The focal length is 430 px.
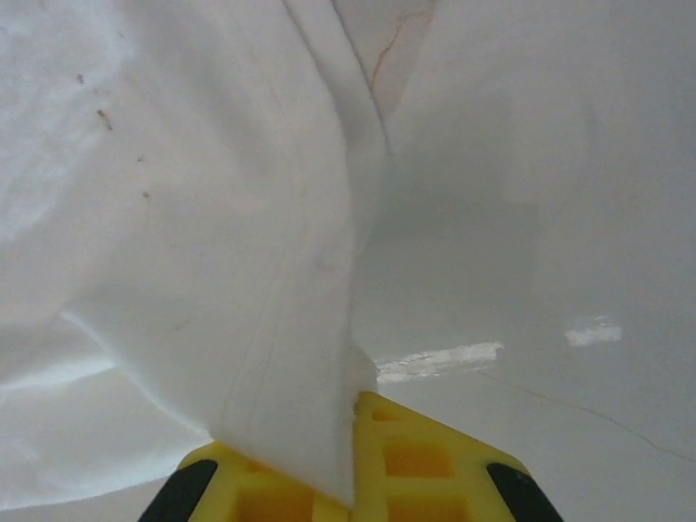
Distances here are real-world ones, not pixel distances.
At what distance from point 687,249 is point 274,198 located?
0.406 feet

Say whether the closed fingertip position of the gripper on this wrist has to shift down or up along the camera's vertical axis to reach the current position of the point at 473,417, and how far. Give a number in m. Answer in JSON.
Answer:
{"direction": "down", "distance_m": 0.021}

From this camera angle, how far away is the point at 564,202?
12.5 centimetres

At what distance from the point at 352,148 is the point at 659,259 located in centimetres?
9.6

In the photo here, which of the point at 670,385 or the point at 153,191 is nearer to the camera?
the point at 670,385

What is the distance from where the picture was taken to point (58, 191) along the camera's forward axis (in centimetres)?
16.3

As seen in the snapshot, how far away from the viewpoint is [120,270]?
0.544 feet

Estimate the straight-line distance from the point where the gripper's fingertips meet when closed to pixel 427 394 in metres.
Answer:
0.066

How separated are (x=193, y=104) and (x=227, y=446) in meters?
0.112

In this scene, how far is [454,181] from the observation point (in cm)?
13.0

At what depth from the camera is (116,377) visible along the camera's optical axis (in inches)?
7.12

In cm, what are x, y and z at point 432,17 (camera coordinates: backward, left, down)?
(-12.0, -2.4, -6.9)

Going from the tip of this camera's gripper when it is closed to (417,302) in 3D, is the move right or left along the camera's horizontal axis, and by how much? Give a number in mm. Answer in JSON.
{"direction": "right", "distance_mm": 23}

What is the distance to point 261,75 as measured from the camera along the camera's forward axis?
0.429 ft

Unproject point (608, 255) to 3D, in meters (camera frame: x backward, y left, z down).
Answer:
(-0.125, -0.078, -0.002)

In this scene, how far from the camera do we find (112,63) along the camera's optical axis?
142 millimetres

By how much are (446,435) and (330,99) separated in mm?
100

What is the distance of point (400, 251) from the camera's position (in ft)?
0.459

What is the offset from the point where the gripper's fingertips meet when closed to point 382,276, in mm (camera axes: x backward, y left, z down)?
(-50, -11, -28)

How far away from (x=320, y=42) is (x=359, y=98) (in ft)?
0.065

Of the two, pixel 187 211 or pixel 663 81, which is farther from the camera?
pixel 187 211

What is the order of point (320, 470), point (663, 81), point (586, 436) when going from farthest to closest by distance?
point (586, 436)
point (663, 81)
point (320, 470)

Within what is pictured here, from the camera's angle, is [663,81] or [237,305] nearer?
[663,81]

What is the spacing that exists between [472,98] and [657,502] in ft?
0.480

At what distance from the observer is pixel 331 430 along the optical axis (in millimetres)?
73

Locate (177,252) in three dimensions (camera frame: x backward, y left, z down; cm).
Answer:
(-15.8, 6.2, -0.3)

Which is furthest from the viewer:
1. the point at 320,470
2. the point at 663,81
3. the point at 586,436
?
the point at 586,436
